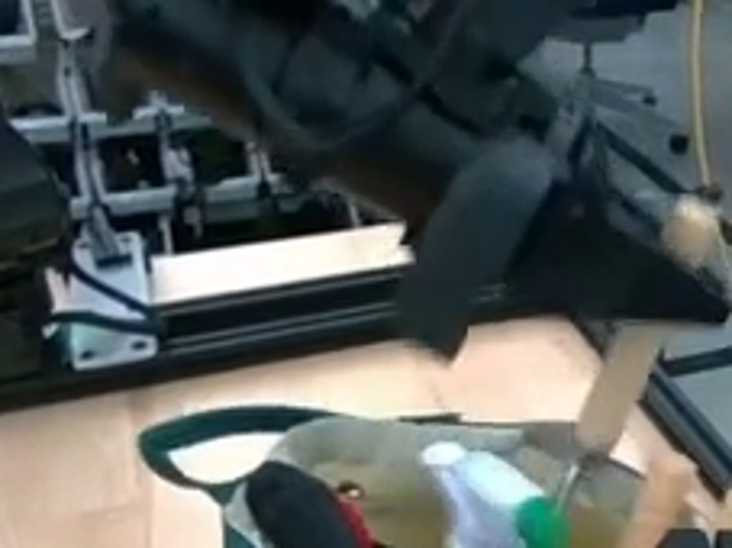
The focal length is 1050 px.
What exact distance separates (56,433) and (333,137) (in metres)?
0.421

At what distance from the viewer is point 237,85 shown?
32.5cm

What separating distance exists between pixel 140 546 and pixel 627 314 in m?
0.346

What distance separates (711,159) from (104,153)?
1890 millimetres

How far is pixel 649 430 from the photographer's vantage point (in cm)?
62.0

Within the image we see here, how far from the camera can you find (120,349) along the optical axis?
2.379 feet

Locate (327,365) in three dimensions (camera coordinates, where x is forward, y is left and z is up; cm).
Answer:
(72.1, 2.3, -6.3)

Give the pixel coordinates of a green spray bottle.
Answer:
(520, 546)

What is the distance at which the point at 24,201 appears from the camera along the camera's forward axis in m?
0.649

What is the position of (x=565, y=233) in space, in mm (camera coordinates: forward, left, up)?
(319, -62, 13)

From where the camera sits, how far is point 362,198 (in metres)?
0.337

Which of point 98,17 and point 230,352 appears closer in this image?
point 98,17

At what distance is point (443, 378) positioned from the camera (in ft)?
2.287

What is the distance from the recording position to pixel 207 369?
2.366 feet

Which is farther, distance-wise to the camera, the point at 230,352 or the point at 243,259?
the point at 243,259

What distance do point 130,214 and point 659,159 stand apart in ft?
5.535

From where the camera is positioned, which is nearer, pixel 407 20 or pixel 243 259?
pixel 407 20

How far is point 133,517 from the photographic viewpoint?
0.600 m
